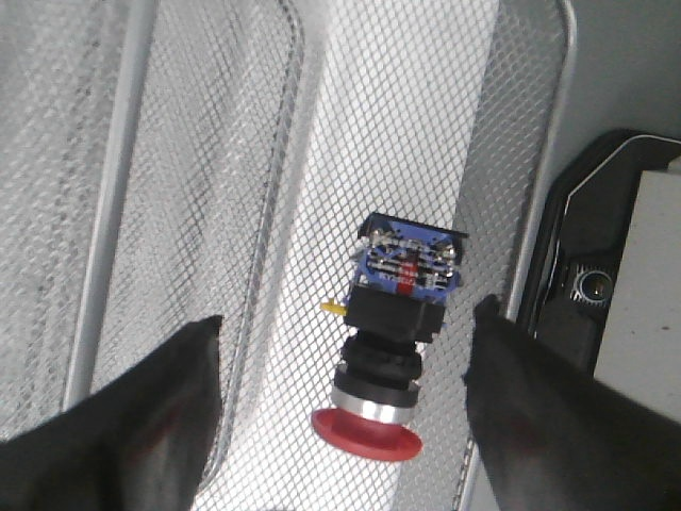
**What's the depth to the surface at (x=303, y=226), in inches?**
~11.6 in.

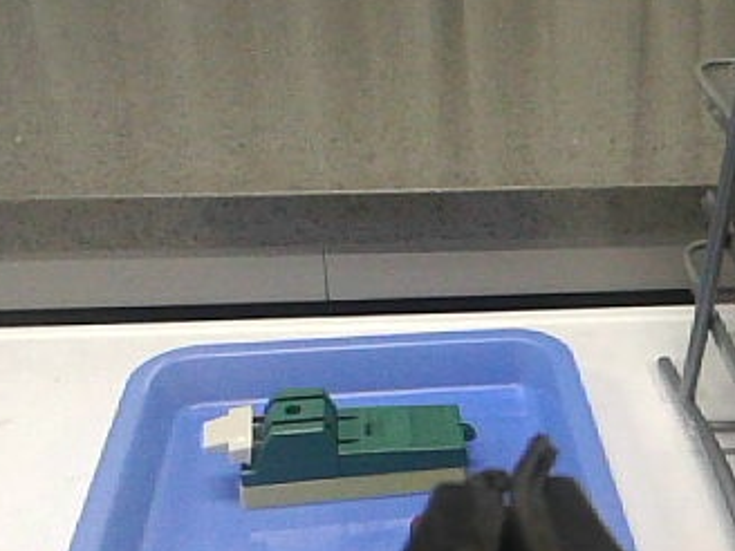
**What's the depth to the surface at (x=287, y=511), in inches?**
~22.8 in.

